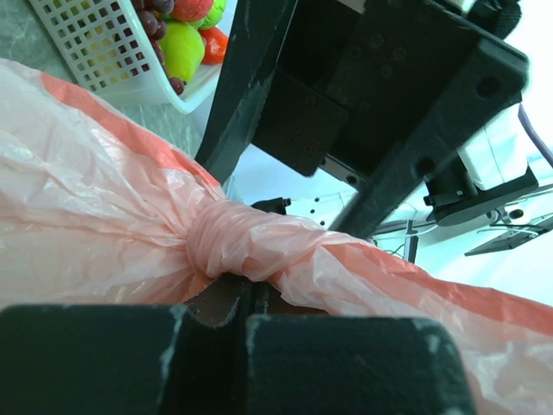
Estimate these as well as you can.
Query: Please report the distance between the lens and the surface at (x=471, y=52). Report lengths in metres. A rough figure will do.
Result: The surface at (x=471, y=52) sits 0.11 metres from the camera.
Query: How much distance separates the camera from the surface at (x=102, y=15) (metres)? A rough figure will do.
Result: The range from the camera to the surface at (x=102, y=15) is 0.29 metres.
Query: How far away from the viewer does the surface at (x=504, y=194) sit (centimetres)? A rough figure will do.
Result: The depth of the surface at (x=504, y=194) is 40 centimetres.
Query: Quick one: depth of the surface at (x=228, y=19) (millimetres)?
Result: Seen from the camera, the surface at (x=228, y=19) lies at a depth of 602 millimetres.
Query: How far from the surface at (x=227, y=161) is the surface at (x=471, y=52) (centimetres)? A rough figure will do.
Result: distance from the surface at (x=471, y=52) to the surface at (x=227, y=161) is roughly 10 centimetres
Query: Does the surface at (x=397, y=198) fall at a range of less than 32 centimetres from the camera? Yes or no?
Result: yes
